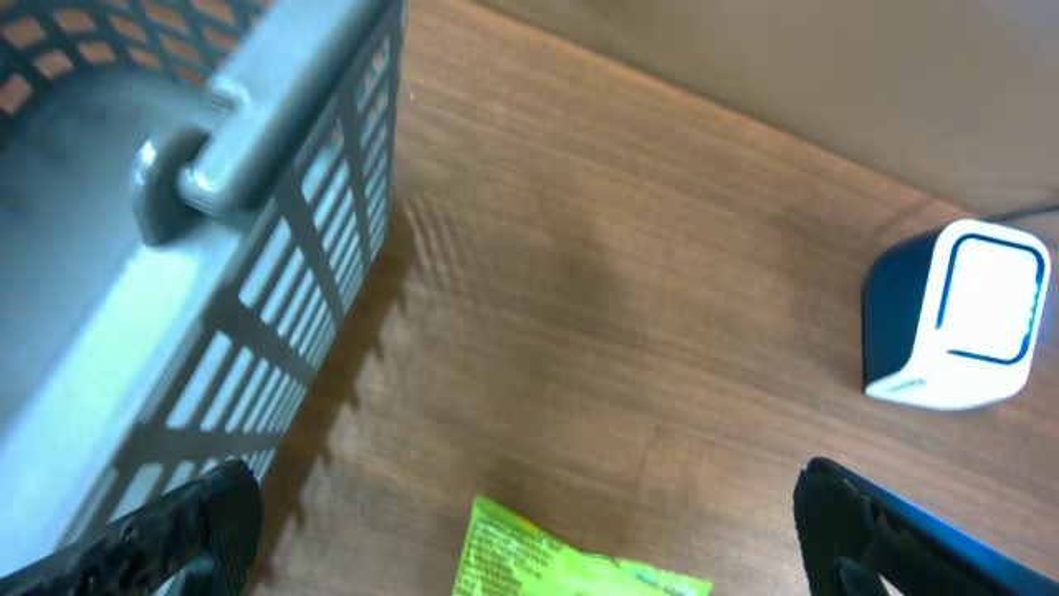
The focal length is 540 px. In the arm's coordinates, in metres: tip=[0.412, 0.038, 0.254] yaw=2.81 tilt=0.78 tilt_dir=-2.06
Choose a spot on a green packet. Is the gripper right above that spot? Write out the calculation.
Green packet: at (517, 562)
Spot straight below the gripper: (461, 478)
Error right in the image ≈ 0.033 m
Error up in the image ≈ -0.046 m
Image right, in the arm's axes = (cos(yaw), sin(yaw)) = (cos(2.81), sin(2.81)) = (-0.946, 0.326)
Image up, in the arm's axes = (-sin(yaw), cos(yaw)) = (-0.326, -0.946)
Move = error right · image right + error up · image up = 0.033 · (-0.946, 0.326) + (-0.046) · (-0.326, -0.946) = (-0.016, 0.054) m
New position = tip + move = (0.412, 0.038) + (-0.016, 0.054) = (0.396, 0.092) m
Length of the move = √((-0.016)² + 0.054²) = 0.056 m
Lined up (within 0.02 m)? 0.056 ≥ 0.02, so no
